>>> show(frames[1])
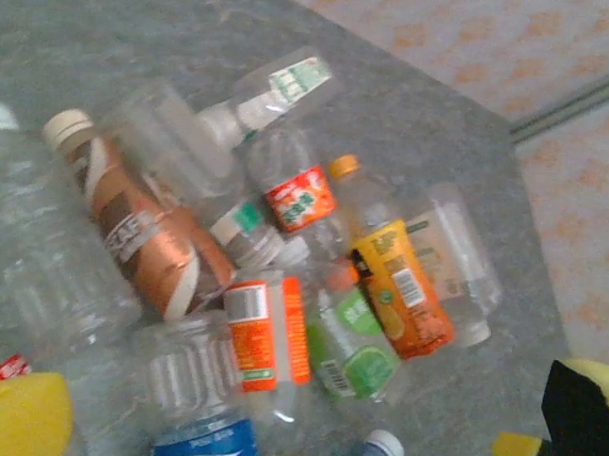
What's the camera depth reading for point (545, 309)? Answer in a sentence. From the look of it, point (545, 309) is 72.9 cm from the camera.
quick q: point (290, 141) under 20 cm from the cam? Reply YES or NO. NO
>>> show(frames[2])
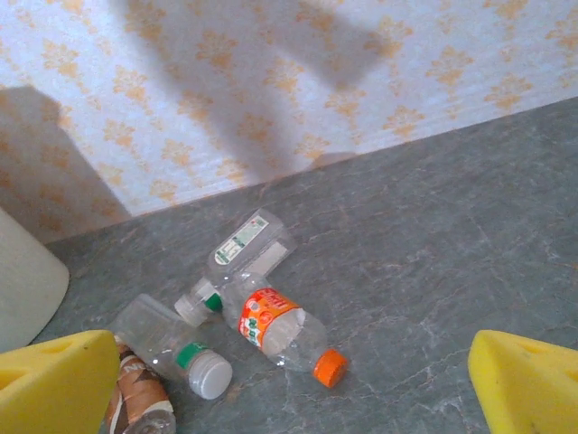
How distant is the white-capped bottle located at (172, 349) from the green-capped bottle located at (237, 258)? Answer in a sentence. The direct distance between the green-capped bottle located at (237, 258) and the white-capped bottle located at (172, 349) works out to 11.9 cm.
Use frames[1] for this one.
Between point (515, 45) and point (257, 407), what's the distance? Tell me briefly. The Euclidean distance from point (515, 45) to point (257, 407) measures 63.3 cm.
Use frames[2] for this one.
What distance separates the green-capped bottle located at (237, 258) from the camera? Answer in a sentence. The distance from the camera to the green-capped bottle located at (237, 258) is 41.5 cm.
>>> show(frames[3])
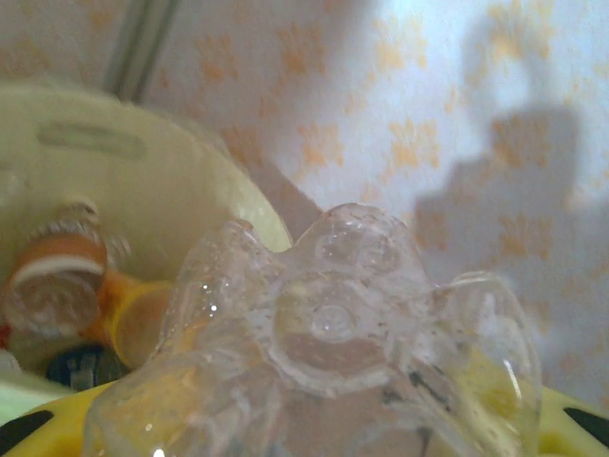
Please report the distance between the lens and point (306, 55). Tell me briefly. Point (306, 55) sits 36.5 cm from the camera.
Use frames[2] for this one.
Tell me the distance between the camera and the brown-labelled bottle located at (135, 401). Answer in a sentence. The brown-labelled bottle located at (135, 401) has a depth from the camera of 33.1 cm.
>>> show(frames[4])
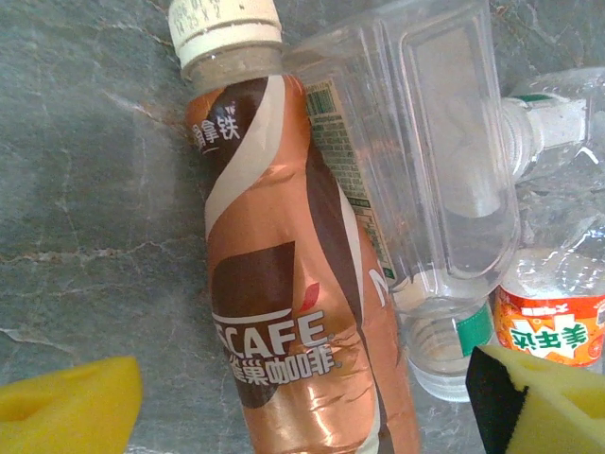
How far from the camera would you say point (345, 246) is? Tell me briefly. The z-distance from the camera to point (345, 246) is 10.7 cm.
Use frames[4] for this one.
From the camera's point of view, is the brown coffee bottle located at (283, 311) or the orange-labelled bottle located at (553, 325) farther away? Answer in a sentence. Between the orange-labelled bottle located at (553, 325) and the brown coffee bottle located at (283, 311), the more distant from the lens is the orange-labelled bottle.
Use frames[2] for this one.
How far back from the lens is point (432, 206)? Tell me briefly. Point (432, 206) is at a depth of 44.0 cm.
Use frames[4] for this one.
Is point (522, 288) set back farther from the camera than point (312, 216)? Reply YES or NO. YES
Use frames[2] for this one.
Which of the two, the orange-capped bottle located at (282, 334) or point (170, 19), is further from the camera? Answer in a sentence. Between the orange-capped bottle located at (282, 334) and point (170, 19), the more distant from the lens is point (170, 19).
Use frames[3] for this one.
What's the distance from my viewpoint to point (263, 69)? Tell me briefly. Point (263, 69) appears at a camera distance of 38.4 cm.
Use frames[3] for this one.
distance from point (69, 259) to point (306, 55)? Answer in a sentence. A straight line from point (69, 259) to point (306, 55) would be 27.5 cm long.
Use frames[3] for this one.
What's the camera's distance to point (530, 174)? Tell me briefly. The distance between the lens and point (530, 174) is 34.2 cm.
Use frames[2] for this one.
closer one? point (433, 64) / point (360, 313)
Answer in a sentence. Between point (433, 64) and point (360, 313), the lens is nearest to point (360, 313).
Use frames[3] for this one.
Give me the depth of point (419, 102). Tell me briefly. Point (419, 102) lies at roughly 34.9 cm from the camera.
